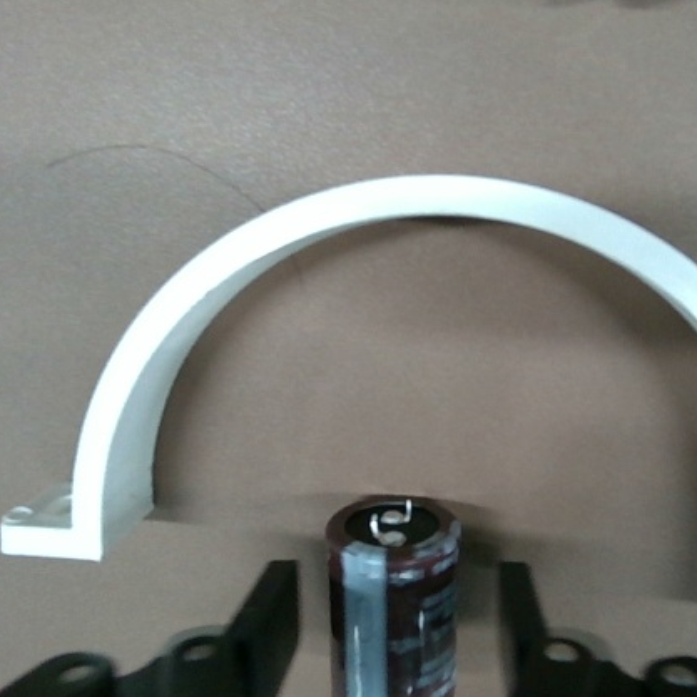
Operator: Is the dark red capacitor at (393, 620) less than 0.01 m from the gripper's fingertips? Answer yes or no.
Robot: No
